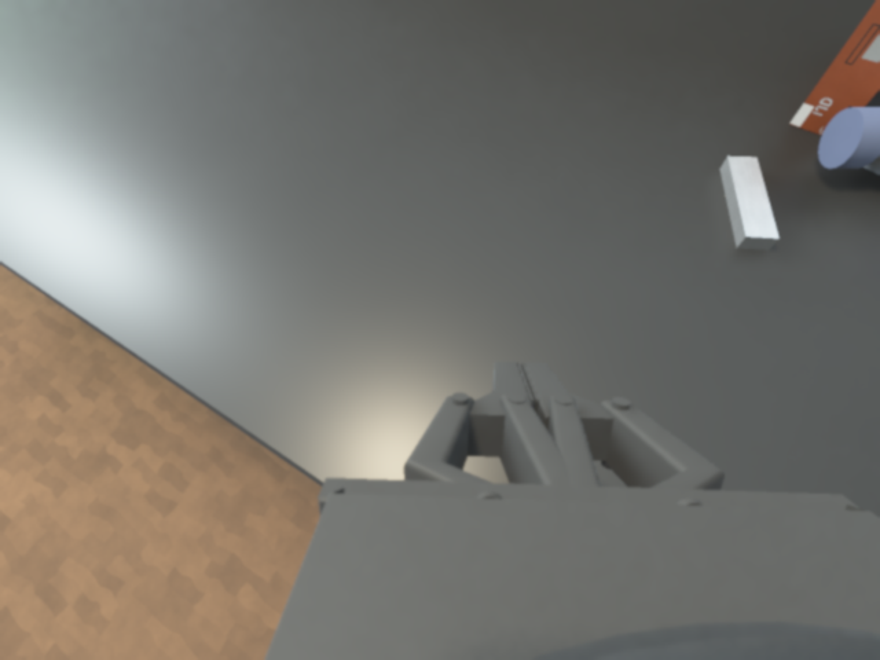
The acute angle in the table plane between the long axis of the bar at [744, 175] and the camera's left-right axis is 81°.
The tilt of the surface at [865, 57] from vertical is 0°.
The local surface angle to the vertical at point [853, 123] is 0°.
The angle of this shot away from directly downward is 29°.
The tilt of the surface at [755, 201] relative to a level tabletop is 0°.
